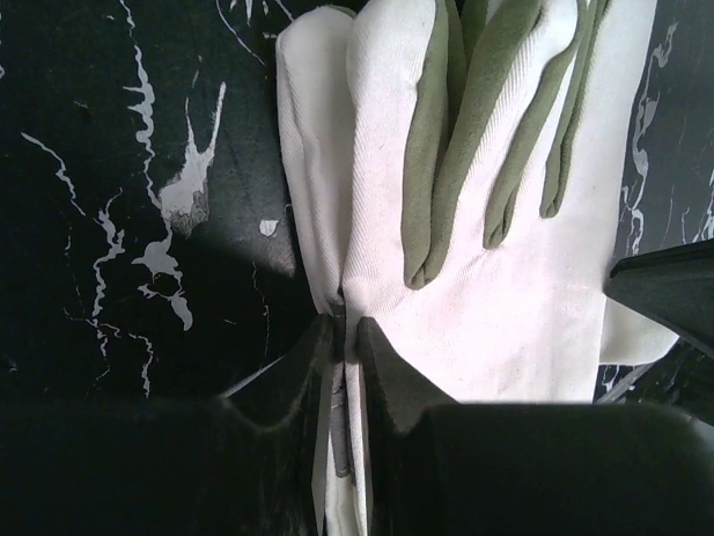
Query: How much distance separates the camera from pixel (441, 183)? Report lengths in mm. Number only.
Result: 133
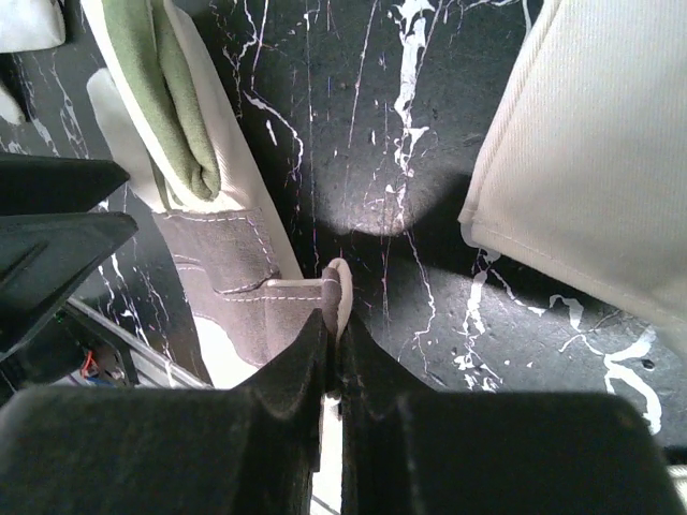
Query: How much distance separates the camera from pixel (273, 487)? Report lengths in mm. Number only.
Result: 43
